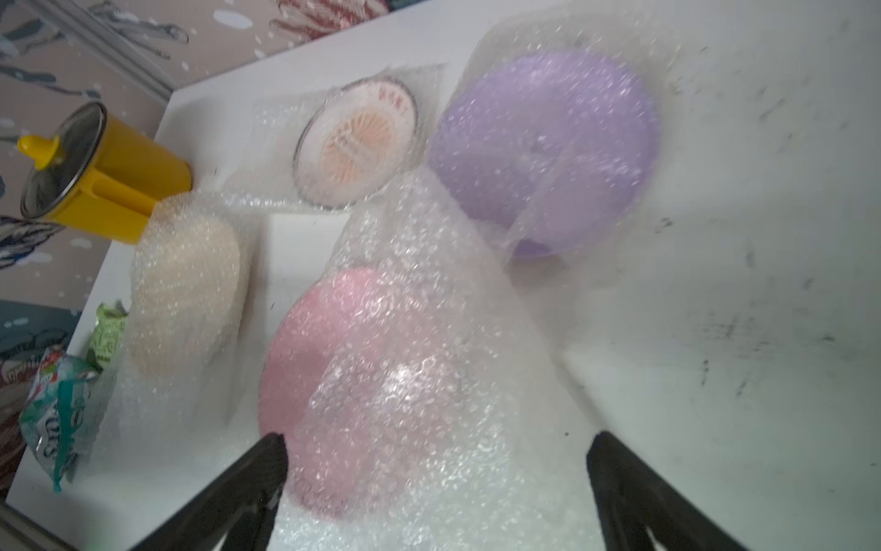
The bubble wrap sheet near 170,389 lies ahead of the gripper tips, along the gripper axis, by 18.6 centimeters.
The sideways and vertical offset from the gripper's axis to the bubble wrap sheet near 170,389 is 29.8 centimeters to the left and 17.1 centimeters down.
